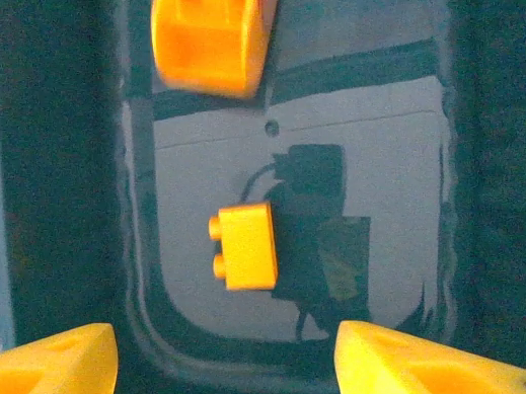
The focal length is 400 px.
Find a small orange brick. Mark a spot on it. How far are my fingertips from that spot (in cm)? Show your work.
Where the fingertips would meet: pixel (224, 343), depth ≈ 9.3 cm
Small orange brick: pixel (246, 245), depth ≈ 15.5 cm
Ahead = object depth - fingertip depth = 15.5 - 9.3 = 6.2 cm
Right of the fingertips ≈ 1.0 cm
Down from the fingertips ≈ -1.5 cm
Total distance = √(ahead² + right² + down²) = √(6.2² + 1.0² + (-1.5)²) = 6.5 cm
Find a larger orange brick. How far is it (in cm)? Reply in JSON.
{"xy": [208, 14], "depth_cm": 13.1}
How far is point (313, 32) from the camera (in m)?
0.160
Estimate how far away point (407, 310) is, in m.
0.157
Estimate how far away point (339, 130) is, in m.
0.160
